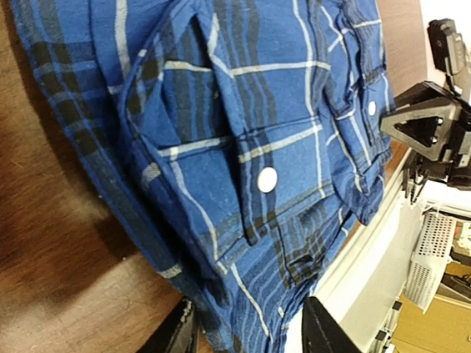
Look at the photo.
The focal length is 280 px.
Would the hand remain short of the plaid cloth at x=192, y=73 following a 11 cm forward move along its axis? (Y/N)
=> N
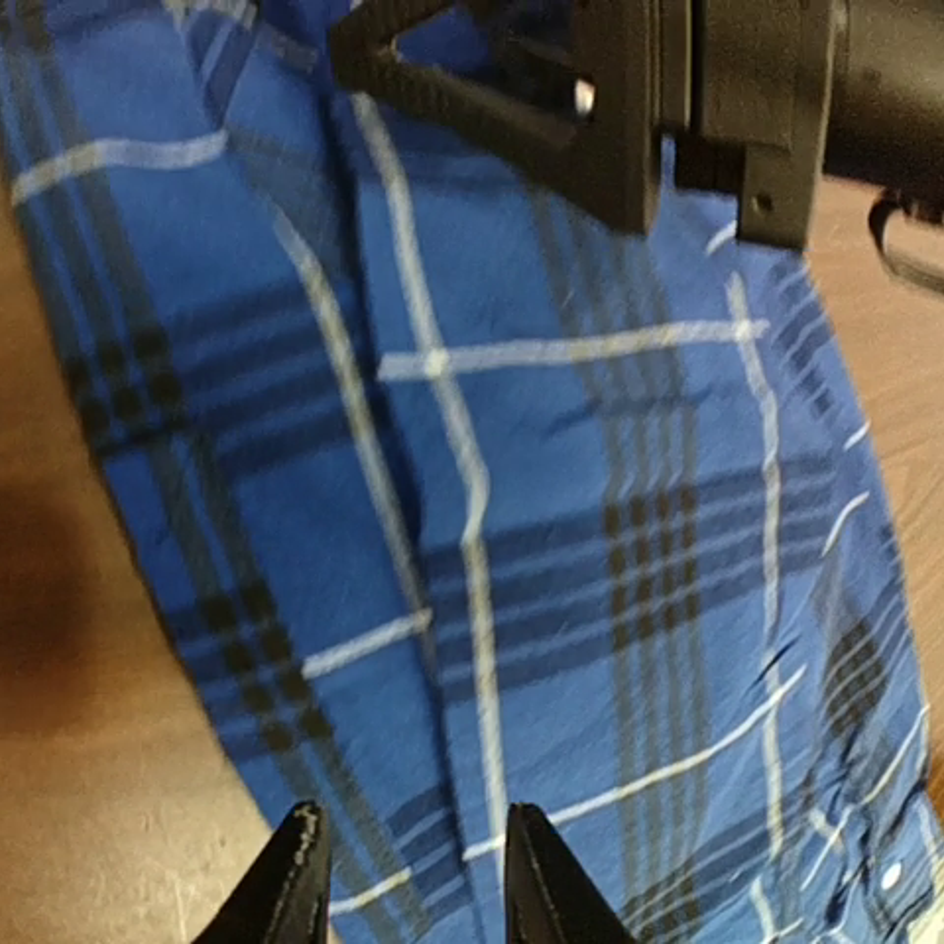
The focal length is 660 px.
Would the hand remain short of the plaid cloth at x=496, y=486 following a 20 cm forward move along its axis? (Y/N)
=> N
